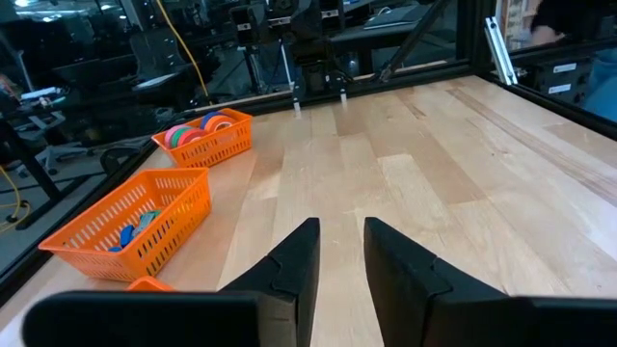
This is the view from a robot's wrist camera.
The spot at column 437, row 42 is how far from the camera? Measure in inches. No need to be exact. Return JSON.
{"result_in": 29}
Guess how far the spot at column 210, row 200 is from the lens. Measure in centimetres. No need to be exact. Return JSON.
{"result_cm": 40}
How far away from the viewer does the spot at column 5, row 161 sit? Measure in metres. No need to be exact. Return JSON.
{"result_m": 2.97}
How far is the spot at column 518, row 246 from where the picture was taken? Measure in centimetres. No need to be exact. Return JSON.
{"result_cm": 27}
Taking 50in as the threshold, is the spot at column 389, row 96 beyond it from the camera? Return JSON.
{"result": false}
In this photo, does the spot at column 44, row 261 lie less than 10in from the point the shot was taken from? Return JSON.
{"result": false}
